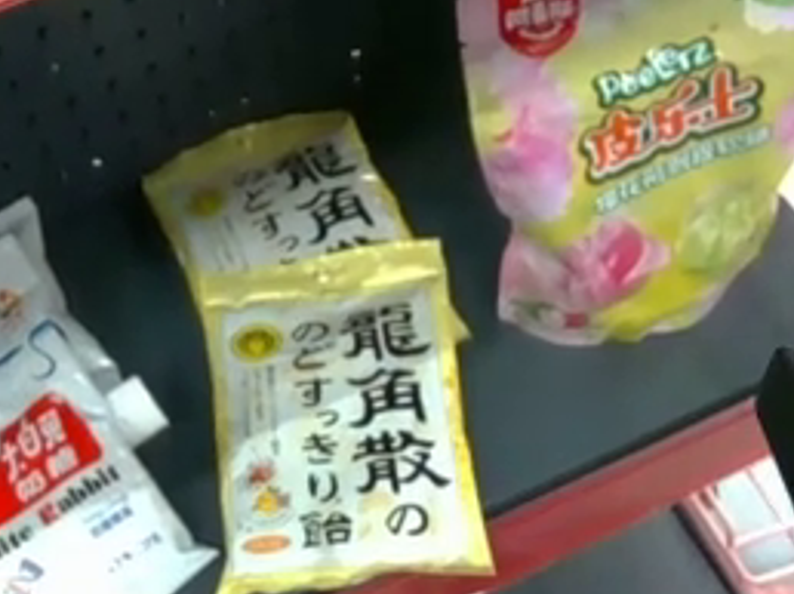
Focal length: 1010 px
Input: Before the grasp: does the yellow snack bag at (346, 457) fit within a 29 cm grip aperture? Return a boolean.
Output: True
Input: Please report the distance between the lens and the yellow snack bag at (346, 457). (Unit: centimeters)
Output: 49.5
